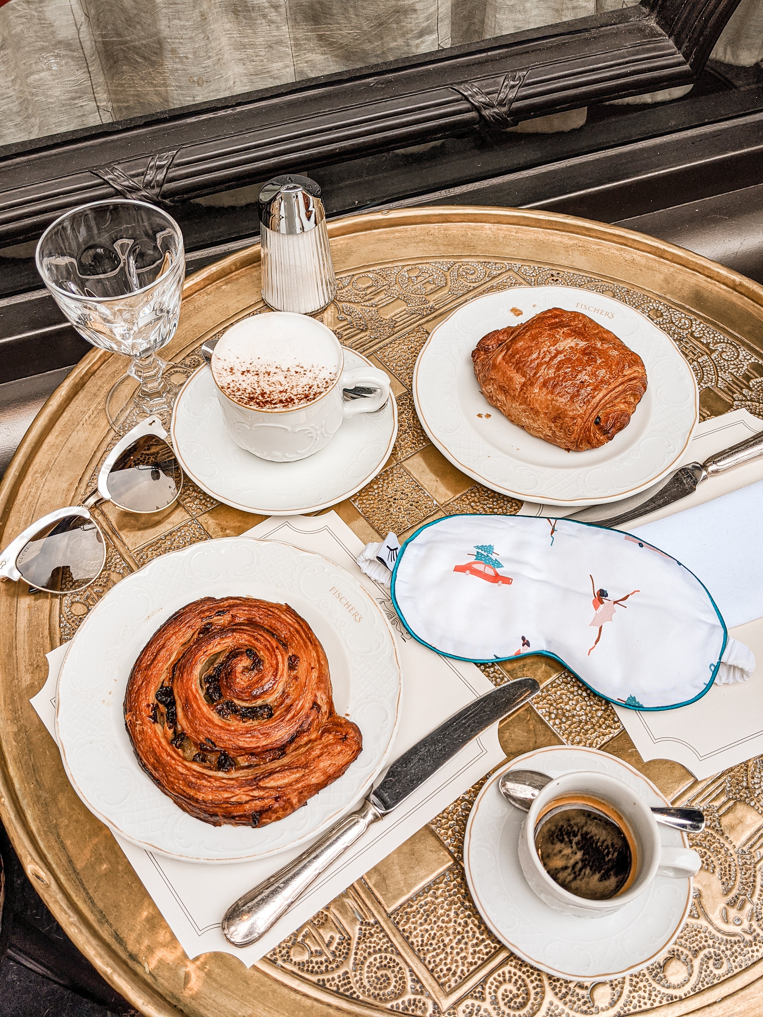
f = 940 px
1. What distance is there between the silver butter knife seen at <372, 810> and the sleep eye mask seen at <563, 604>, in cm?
Close to 16.5 centimetres.
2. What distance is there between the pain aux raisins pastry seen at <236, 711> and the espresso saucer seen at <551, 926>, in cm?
Close to 19.3 centimetres.
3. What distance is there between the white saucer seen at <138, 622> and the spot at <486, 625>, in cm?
Close to 20.4 centimetres.
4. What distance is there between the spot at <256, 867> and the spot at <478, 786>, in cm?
Close to 12.7 centimetres.
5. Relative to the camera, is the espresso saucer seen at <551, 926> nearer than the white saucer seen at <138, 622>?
Yes.
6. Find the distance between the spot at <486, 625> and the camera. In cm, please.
I'd say 56.4 centimetres.
